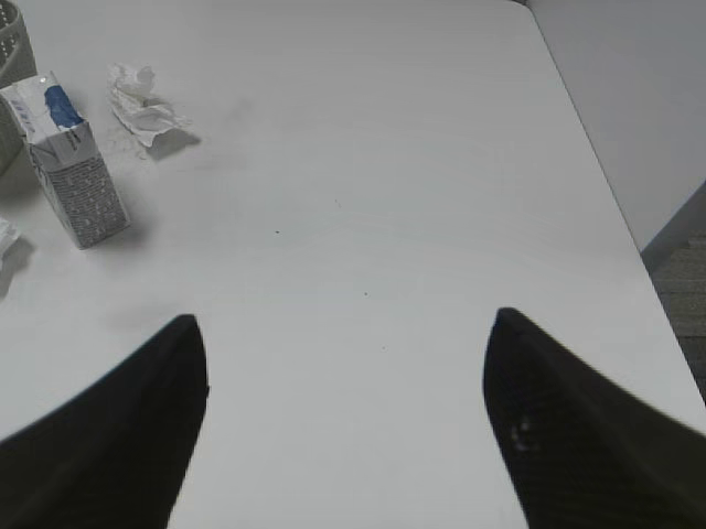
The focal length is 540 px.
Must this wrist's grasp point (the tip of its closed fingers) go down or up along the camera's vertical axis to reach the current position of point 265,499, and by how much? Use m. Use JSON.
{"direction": "down", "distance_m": 0.121}

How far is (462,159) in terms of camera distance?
1.573 feet

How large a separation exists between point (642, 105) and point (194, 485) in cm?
42.3

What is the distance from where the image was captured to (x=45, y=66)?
0.547 m

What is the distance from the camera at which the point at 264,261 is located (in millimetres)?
410

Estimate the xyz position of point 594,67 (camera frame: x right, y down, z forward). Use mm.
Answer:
(221, -164, 506)

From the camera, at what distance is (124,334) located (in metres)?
0.374

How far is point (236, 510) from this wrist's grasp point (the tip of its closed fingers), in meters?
0.236

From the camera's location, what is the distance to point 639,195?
0.430 m

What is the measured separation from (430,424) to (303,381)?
0.085 metres

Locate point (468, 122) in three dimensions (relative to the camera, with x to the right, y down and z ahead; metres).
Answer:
(0.106, -0.115, 0.510)

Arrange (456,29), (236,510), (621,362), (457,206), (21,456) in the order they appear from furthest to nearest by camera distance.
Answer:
(456,29)
(457,206)
(621,362)
(236,510)
(21,456)

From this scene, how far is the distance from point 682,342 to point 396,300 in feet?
3.554

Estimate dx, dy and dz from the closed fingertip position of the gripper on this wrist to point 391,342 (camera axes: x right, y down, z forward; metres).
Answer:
(0.025, 0.041, 0.249)

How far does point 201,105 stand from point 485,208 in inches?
11.15

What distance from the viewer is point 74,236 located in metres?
0.402

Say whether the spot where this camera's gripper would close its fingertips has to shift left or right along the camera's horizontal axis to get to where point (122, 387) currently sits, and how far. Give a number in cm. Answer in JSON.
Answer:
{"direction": "left", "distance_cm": 3.5}

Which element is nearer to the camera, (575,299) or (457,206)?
(575,299)

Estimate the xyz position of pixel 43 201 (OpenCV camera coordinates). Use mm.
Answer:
(-253, -35, 443)

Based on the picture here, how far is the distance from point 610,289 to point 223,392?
28.3cm

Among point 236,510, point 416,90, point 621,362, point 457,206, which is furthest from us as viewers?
point 416,90

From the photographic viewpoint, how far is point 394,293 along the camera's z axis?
1.290 ft

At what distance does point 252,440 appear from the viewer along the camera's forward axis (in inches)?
13.08

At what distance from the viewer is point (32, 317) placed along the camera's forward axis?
15.06 inches

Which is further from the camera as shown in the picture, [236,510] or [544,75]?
[544,75]

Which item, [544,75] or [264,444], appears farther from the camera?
[544,75]

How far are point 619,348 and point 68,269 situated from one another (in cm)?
39.6
